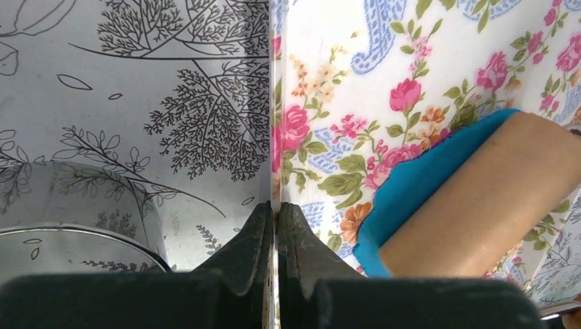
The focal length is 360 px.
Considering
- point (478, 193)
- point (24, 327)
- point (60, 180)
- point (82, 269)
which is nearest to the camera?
point (24, 327)

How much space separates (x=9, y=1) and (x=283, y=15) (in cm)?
7.4

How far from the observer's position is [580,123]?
215 millimetres

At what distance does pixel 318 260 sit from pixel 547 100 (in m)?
0.178

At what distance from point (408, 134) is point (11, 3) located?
0.146 metres

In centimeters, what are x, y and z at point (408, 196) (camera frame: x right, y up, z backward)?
(5.8, -1.6, -17.9)

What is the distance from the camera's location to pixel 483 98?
0.561 feet

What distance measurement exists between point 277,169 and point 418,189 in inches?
3.17

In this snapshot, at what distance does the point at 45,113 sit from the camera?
103mm

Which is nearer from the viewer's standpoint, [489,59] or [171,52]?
[171,52]

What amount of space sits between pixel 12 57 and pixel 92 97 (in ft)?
0.069

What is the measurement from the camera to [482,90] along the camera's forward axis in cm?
16.8

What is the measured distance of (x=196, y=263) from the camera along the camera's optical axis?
154 mm

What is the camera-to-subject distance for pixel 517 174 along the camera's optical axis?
0.154 metres

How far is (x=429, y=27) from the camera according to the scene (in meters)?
0.139

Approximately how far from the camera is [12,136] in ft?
0.336

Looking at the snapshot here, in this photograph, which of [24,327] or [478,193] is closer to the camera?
[24,327]

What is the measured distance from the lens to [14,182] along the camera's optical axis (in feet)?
0.341

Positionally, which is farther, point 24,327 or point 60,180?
point 60,180

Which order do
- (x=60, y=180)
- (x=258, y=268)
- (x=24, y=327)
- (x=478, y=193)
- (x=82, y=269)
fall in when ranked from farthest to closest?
(x=478, y=193), (x=82, y=269), (x=60, y=180), (x=258, y=268), (x=24, y=327)

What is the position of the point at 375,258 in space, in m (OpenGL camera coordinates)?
(0.045, -0.050, -0.190)

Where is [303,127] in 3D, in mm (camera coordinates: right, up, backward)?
(5, 14, -138)

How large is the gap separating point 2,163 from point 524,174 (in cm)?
19.2
